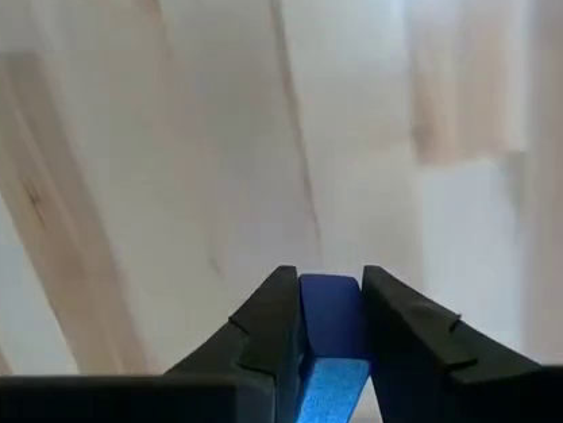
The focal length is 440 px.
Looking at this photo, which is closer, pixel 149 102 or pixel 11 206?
pixel 149 102

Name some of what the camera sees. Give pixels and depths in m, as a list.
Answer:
- blue-purple bar block (330,326): 0.089 m

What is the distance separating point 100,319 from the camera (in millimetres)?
213

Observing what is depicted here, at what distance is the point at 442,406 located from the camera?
2.64 inches

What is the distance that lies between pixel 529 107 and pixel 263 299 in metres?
0.139

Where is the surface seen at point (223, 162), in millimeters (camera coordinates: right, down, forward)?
(-24, -20, 180)

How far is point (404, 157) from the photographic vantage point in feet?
0.575

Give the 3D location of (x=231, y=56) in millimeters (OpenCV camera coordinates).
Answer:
(-19, -58, 164)

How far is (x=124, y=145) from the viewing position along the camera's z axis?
179mm

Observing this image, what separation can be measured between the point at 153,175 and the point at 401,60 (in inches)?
4.26

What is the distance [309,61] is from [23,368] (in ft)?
0.685

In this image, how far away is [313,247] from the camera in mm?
193

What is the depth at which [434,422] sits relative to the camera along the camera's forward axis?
0.071m

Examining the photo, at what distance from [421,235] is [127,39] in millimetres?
141

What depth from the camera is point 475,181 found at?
0.178 meters

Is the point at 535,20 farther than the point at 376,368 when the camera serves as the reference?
Yes

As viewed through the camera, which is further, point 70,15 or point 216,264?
point 216,264

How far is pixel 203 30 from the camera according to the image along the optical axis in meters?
0.161
